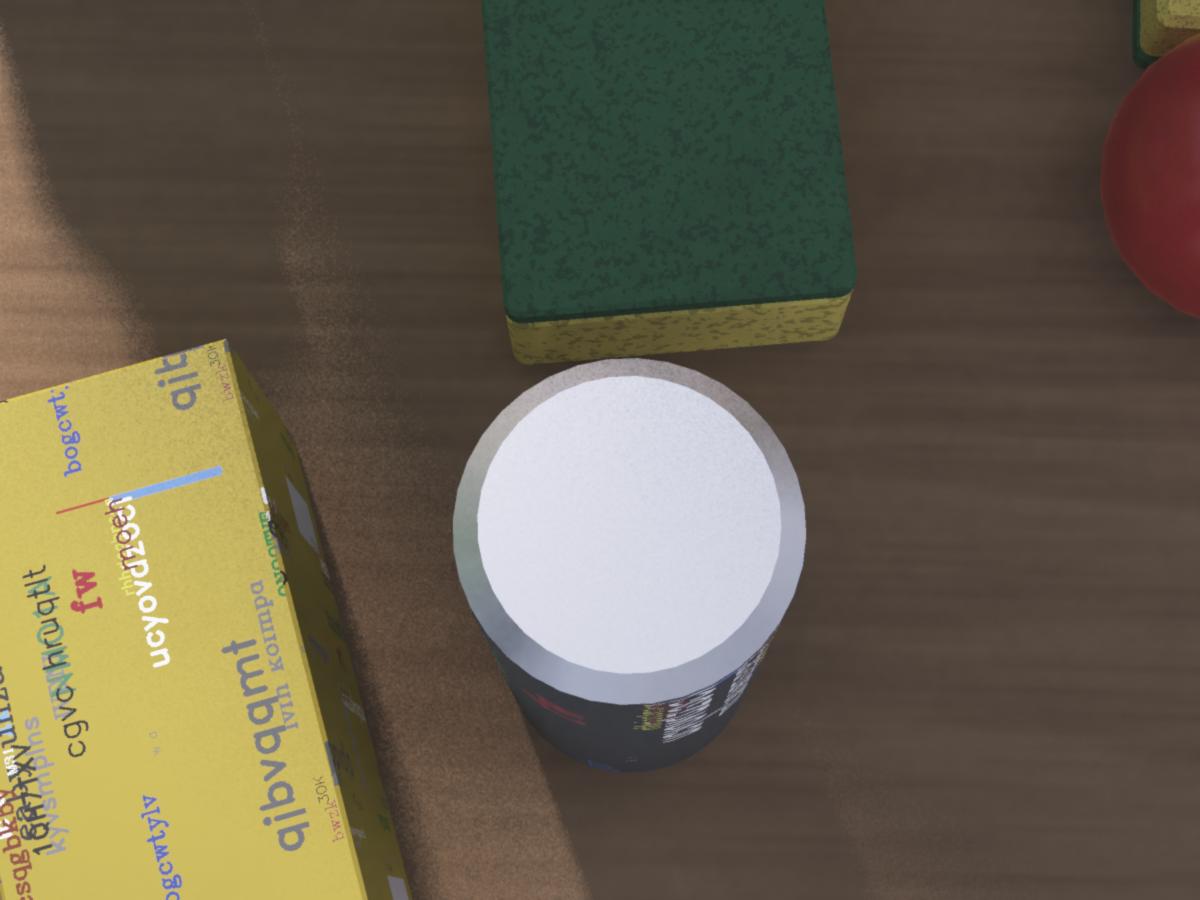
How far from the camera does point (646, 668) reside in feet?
0.914

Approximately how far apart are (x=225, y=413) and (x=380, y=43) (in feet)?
0.438

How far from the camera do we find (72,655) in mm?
340

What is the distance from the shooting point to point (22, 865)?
0.332 meters

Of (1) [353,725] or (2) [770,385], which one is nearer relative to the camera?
(1) [353,725]

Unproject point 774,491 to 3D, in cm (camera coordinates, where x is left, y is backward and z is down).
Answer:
(-2.6, -28.5, 0.6)

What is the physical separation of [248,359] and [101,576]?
98 millimetres

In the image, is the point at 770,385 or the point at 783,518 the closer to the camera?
the point at 783,518

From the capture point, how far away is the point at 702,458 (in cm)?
28.6

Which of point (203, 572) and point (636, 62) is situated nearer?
point (203, 572)

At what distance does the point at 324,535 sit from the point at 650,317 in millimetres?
87

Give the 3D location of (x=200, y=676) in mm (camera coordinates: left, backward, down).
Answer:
(71, -339, 40)

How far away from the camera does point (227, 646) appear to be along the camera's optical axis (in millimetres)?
340

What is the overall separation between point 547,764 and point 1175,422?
0.157 metres

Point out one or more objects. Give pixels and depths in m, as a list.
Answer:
- can [629,556]: 0.283 m

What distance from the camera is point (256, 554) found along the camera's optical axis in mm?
344

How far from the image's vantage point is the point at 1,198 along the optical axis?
1.448 feet

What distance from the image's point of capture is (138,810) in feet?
1.095
